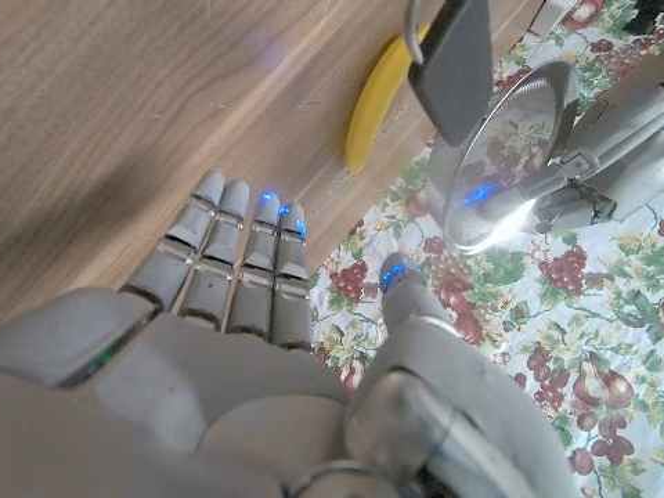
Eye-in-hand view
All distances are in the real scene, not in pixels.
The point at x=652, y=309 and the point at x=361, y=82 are 0.682 metres apart.
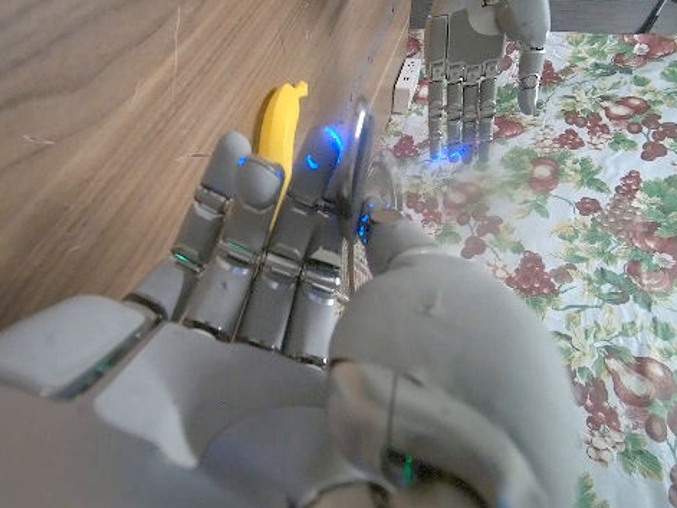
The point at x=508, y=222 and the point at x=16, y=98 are 0.763 metres apart.
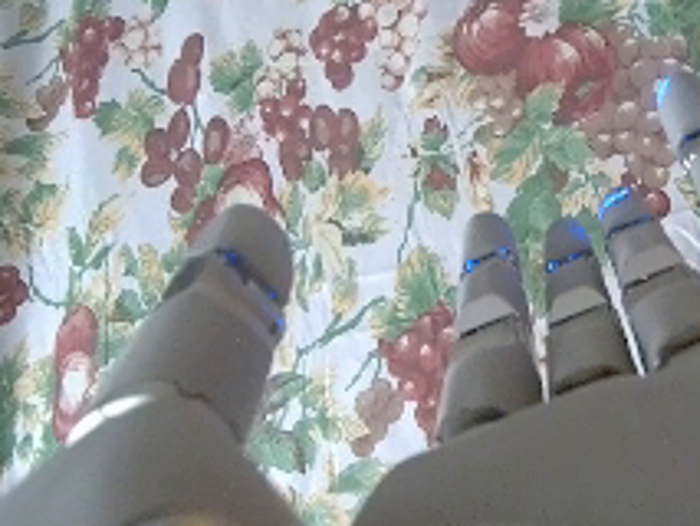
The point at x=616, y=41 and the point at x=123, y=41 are 0.430 metres apart.
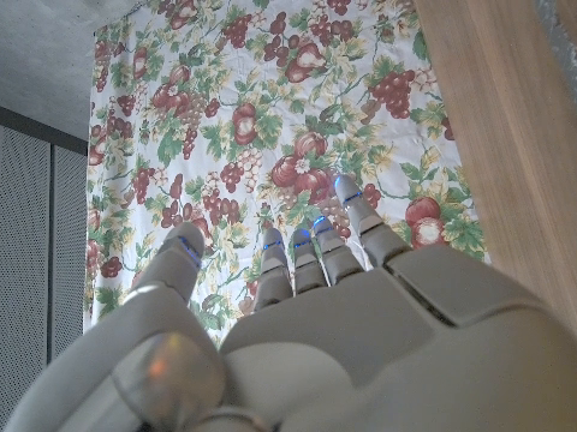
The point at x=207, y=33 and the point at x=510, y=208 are 0.749 metres apart.
